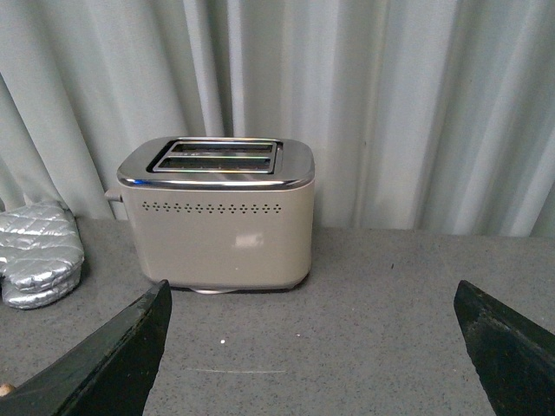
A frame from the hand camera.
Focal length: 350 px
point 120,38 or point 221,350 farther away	Point 120,38
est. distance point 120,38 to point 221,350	0.45 meters
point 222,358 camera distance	0.40 meters
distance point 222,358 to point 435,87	0.47 meters
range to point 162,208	0.42 meters
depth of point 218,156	0.46 meters
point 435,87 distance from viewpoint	0.50 meters
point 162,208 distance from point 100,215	0.34 meters
